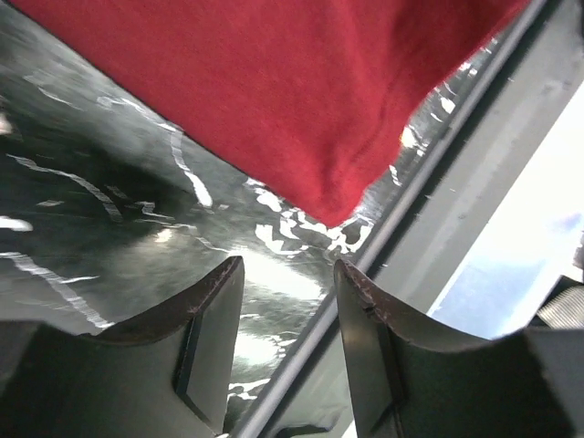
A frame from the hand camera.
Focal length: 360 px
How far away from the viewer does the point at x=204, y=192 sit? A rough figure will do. About 16 centimetres
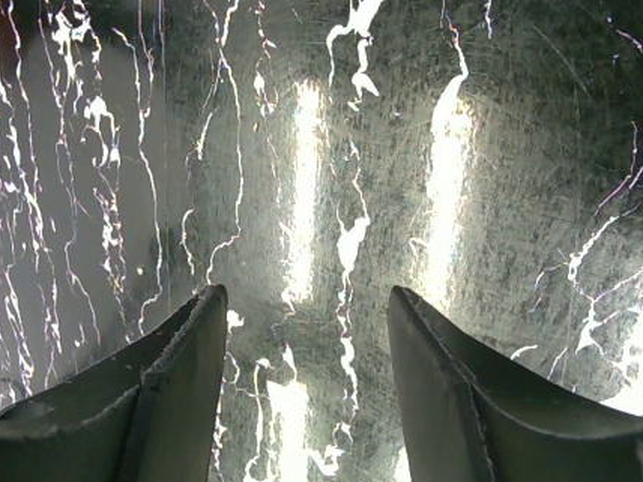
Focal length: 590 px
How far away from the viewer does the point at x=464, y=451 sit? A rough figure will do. About 8 centimetres
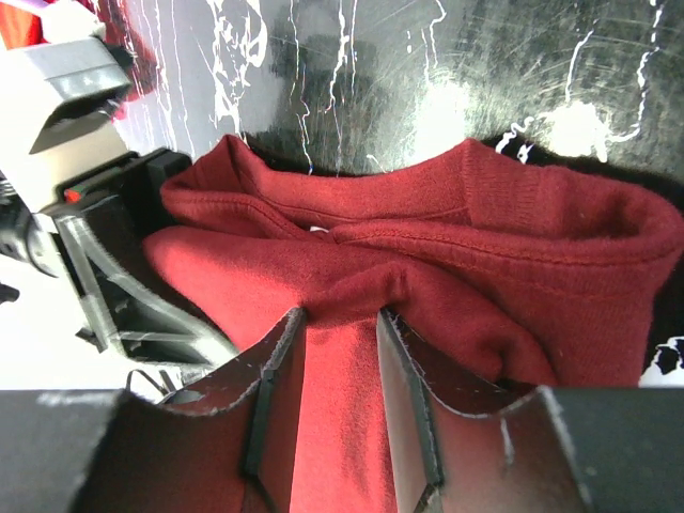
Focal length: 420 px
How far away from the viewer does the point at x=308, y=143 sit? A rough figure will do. About 17 centimetres
